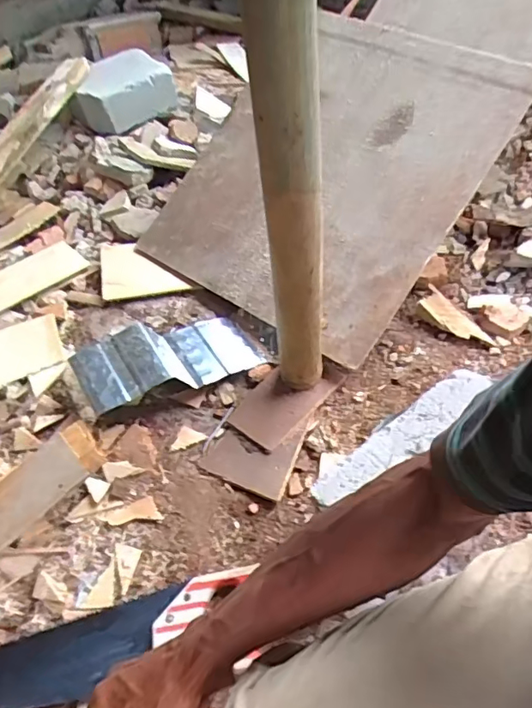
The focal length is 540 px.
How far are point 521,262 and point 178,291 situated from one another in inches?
26.33

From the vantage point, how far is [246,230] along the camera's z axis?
3.229 feet

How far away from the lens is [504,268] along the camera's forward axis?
1.103m

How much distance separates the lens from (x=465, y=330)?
996mm

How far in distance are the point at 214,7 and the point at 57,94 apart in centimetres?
72.0

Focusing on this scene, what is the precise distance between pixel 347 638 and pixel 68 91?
129.0cm

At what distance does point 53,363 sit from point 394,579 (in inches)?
26.64

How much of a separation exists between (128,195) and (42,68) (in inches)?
26.50

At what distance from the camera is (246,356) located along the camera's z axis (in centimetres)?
94.1

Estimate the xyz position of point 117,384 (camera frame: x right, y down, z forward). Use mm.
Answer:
(-221, 45, 805)

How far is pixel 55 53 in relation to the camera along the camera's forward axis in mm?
1503

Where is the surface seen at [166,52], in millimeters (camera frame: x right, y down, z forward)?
(-304, -917, 1649)

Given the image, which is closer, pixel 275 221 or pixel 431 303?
pixel 275 221

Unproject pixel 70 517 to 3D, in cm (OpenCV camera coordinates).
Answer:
(-26.6, 22.2, 73.8)

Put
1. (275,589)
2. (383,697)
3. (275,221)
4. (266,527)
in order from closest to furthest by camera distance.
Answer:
(383,697)
(275,589)
(275,221)
(266,527)

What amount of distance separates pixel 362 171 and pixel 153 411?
0.535 m

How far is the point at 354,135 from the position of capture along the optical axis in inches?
40.93

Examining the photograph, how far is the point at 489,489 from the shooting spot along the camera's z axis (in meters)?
0.318

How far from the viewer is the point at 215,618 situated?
16.79 inches

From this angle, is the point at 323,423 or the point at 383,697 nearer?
the point at 383,697

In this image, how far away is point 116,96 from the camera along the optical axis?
4.235 ft

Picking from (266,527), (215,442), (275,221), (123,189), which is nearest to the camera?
(275,221)

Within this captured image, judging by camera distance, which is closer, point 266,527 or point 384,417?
point 266,527
